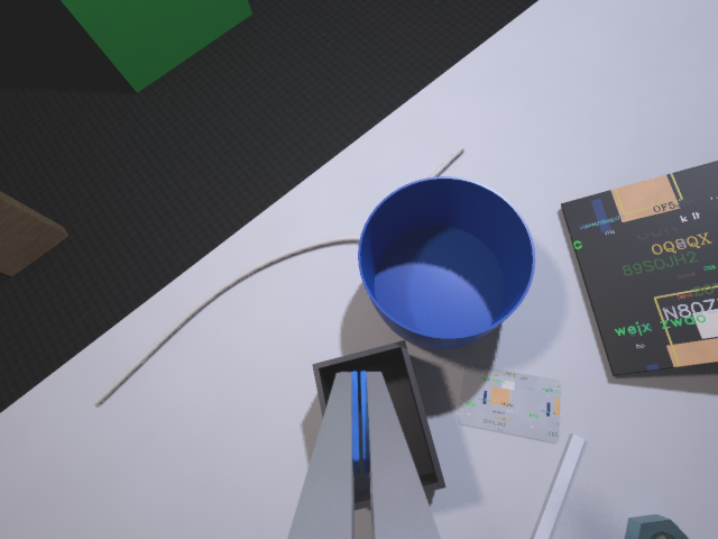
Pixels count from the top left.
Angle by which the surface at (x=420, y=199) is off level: 87 degrees
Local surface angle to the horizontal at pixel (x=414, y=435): 0 degrees
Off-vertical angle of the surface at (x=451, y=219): 5 degrees
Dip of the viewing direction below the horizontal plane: 69 degrees
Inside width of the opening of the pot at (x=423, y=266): 139 millimeters
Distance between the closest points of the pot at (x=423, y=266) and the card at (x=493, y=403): 17 millimeters
